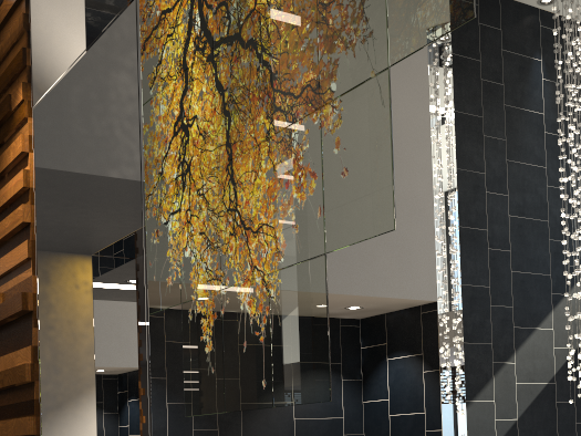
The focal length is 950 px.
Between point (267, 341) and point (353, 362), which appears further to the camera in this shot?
point (353, 362)

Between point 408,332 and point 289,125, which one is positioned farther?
point 408,332

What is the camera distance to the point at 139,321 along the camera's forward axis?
274cm

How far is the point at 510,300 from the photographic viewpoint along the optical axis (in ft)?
30.6

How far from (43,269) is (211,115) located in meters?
2.16

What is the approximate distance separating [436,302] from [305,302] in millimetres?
5248

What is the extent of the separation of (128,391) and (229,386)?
1.67 m

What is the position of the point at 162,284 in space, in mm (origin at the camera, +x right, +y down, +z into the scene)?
(-664, 353, 5070)

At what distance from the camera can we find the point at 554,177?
9.98 m

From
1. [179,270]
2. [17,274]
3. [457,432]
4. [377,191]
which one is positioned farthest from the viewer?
[457,432]

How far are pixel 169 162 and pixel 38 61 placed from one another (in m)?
2.32

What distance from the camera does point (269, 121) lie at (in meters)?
4.19

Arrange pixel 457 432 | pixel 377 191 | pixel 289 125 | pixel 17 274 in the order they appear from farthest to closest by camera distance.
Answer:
1. pixel 457 432
2. pixel 289 125
3. pixel 377 191
4. pixel 17 274

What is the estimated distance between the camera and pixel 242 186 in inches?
172

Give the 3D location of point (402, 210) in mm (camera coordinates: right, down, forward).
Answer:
(1022, -63, 8863)

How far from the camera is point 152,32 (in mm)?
5412

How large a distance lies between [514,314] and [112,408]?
7.21 m

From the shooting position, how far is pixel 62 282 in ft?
8.72

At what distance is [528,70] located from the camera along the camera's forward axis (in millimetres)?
10079

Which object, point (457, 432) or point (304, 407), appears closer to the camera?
point (457, 432)

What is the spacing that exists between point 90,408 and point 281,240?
1.55 metres

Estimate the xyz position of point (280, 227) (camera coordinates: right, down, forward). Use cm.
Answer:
(-4, 4, 403)

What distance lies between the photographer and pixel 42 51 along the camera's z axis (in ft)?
9.14
